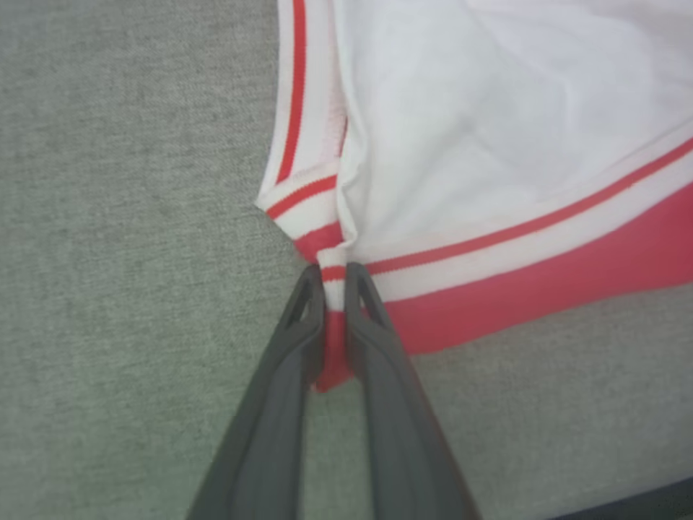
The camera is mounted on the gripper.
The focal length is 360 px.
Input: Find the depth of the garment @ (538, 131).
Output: ~111 millimetres
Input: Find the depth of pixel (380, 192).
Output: ~106 millimetres
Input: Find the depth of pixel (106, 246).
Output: ~108 millimetres
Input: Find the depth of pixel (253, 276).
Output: ~109 millimetres
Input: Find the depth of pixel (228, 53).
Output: ~115 millimetres
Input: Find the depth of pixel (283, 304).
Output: ~108 millimetres
